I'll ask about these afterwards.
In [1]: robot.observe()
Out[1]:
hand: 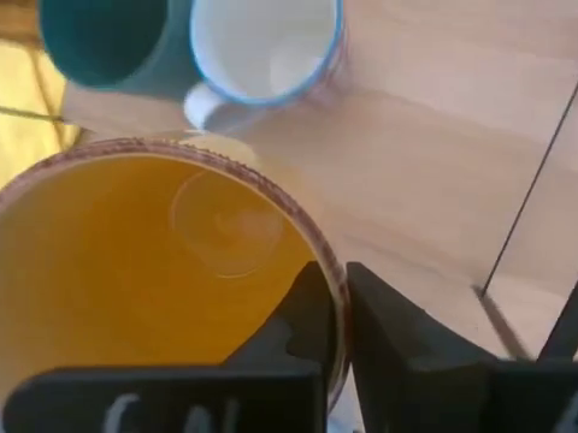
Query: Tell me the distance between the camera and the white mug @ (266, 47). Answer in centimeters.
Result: 21.3
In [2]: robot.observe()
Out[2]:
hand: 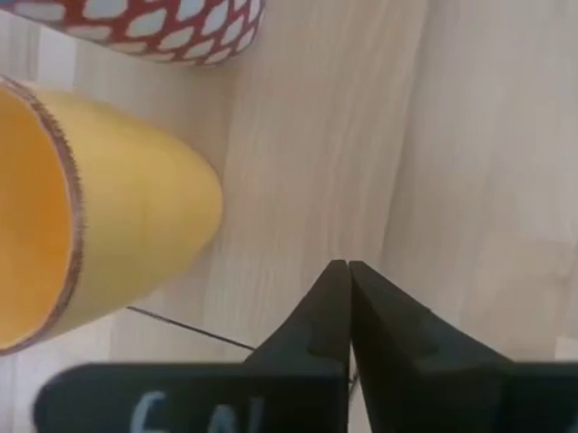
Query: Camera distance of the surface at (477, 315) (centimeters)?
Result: 20.7
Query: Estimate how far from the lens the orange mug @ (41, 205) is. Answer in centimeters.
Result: 16.8
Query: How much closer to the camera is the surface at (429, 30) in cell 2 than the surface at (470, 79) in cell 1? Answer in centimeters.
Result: 6.4
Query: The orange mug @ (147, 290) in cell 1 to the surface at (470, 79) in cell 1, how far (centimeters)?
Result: 25.3
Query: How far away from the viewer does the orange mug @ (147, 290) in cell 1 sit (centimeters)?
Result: 14.7
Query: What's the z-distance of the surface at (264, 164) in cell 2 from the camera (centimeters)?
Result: 20.2
